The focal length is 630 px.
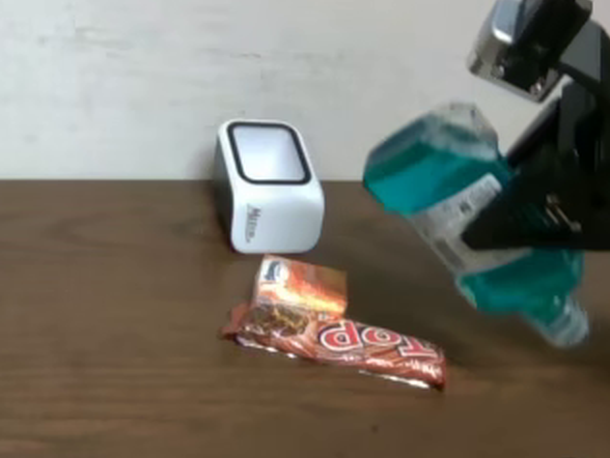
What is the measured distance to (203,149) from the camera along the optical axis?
677 millimetres

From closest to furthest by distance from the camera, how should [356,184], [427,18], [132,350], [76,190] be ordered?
[132,350] < [76,190] < [427,18] < [356,184]

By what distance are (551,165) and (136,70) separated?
16.74 inches

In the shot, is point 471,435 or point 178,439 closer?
point 178,439

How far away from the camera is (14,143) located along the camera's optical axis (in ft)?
1.98

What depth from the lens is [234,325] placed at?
483 millimetres

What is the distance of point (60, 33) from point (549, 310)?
0.47 m

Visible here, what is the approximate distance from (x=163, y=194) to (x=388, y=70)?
0.28 meters

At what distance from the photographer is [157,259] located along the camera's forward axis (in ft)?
1.80

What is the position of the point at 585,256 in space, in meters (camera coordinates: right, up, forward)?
(0.304, -0.031, 0.722)

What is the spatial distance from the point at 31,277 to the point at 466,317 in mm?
376

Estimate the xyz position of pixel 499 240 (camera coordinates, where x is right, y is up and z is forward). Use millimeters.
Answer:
(107, -7, 365)

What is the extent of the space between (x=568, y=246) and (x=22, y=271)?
398 mm

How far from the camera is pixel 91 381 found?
1.336 ft

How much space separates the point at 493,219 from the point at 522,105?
0.48 m

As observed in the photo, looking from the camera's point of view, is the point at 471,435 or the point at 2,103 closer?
the point at 471,435

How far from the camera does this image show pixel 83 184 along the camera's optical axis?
634 millimetres

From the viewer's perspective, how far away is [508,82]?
1.010ft

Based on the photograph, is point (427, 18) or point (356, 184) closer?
point (427, 18)

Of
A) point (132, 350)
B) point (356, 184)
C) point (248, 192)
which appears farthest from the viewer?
point (356, 184)

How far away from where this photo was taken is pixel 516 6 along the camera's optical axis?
31.6 centimetres

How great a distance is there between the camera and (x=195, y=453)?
0.38 m

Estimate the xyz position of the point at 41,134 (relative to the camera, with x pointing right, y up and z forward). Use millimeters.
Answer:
(-263, 95, 607)
